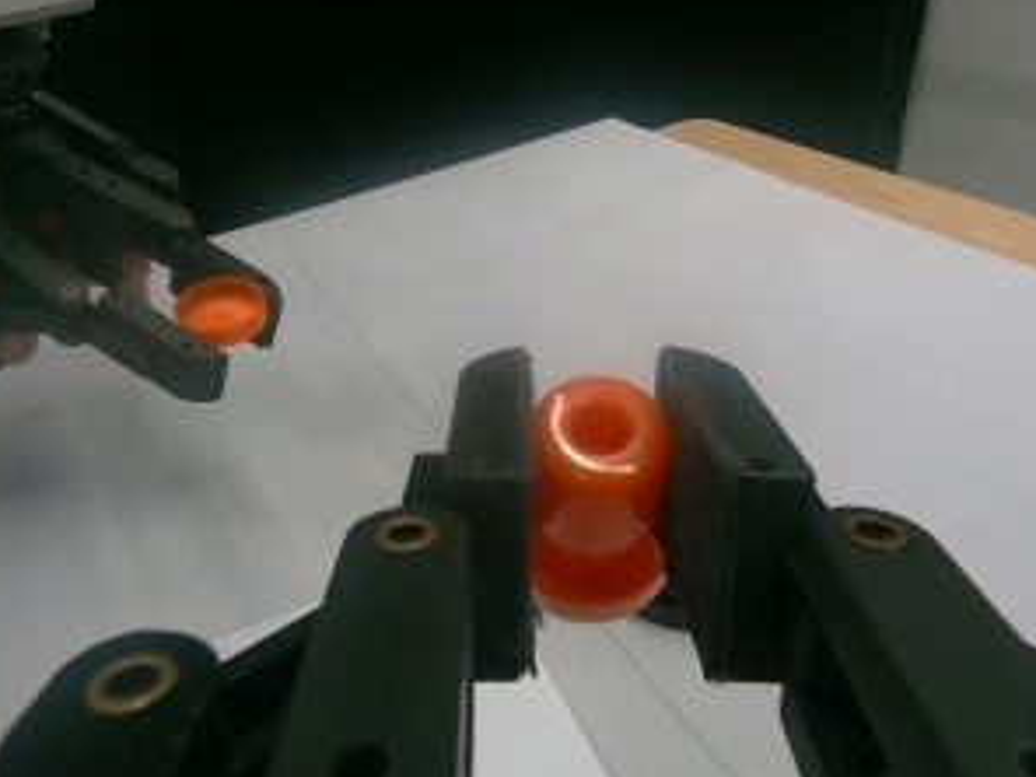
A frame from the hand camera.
**Cropping steadily from the right border, which object starts losing pixels first: the orange bottle at column 575, row 575 or the orange nozzle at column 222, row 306?**
the orange bottle

**A horizontal scan of the image sees the orange nozzle before the orange bottle at column 575, row 575. At which edge, right or left, does the scan finish?**
right

**With equal real widths, which would appear narrower in the image: the orange bottle at column 575, row 575 or the orange nozzle?**
the orange nozzle

**Leaving out the nearer of the orange bottle at column 575, row 575 and the orange nozzle to the camera, is the orange nozzle the one left?**
yes

